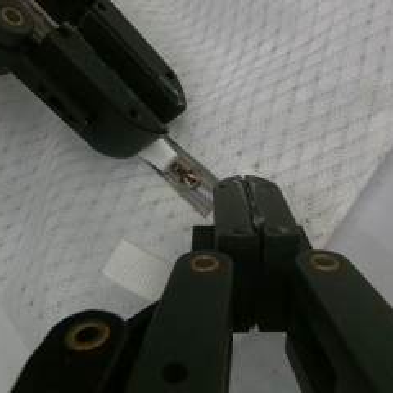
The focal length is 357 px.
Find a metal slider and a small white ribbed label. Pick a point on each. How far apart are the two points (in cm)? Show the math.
Metal slider: pixel (185, 172), depth ≈ 12.0 cm
Small white ribbed label: pixel (137, 266), depth ≈ 11.2 cm
Gap in the image plane ≈ 3.3 cm
Depth gap = 12.0 − 11.2 = 0.8 cm
Straight-line distance = √(gap in the image plane² + depth gap²) = √(3.3² + 0.8²) = 3.4 cm
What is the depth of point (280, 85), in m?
0.129
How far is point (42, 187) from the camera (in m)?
0.128
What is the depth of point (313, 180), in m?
0.114
